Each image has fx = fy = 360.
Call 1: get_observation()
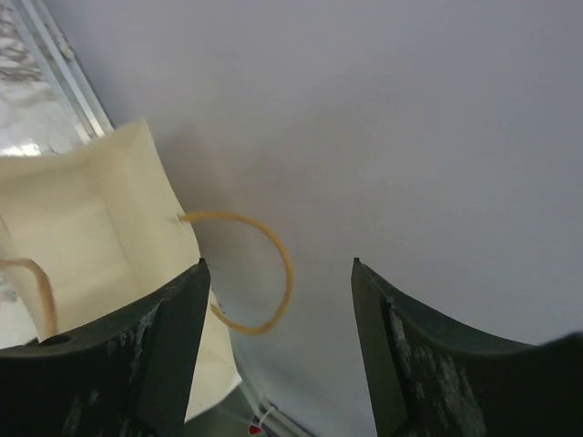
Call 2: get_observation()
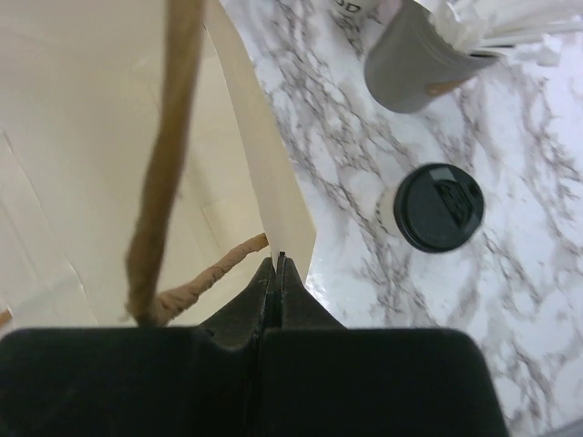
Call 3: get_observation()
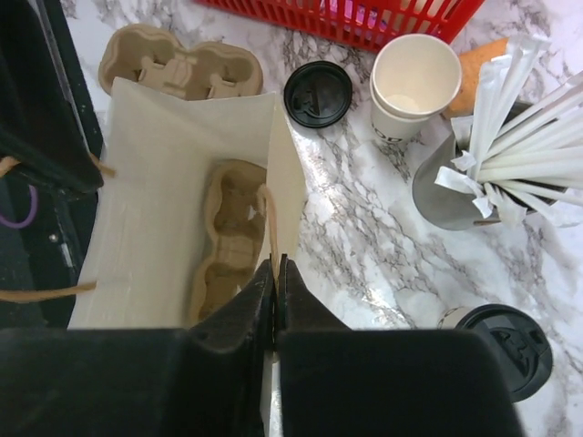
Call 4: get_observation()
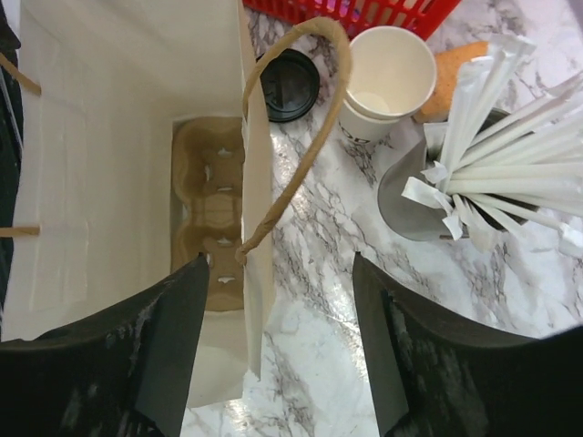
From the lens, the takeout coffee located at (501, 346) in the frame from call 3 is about three hundred thirty-two millimetres away.
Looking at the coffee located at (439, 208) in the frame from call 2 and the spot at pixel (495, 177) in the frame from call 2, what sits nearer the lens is the coffee located at (439, 208) in the frame from call 2.
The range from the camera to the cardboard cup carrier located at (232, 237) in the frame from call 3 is four hundred forty-three millimetres.
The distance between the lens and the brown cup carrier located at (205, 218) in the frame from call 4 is four hundred six millimetres.
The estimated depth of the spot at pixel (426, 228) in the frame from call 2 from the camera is three hundred forty-two millimetres.
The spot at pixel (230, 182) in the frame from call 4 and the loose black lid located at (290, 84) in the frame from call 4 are one hundred forty-three millimetres apart.
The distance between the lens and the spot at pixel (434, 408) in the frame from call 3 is thirty millimetres.
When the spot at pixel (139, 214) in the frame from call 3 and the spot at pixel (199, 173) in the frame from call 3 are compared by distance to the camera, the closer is the spot at pixel (139, 214) in the frame from call 3.
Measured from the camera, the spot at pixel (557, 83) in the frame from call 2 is four hundred eighty-nine millimetres away.
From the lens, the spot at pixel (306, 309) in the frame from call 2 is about ninety-one millimetres away.
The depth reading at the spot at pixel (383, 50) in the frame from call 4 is three hundred thirty-seven millimetres.
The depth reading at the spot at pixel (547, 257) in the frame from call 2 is four hundred eighty-five millimetres.
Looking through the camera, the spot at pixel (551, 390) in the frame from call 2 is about four hundred eighty-four millimetres away.
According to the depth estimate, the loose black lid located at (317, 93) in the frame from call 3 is four hundred eighty-seven millimetres from the camera.
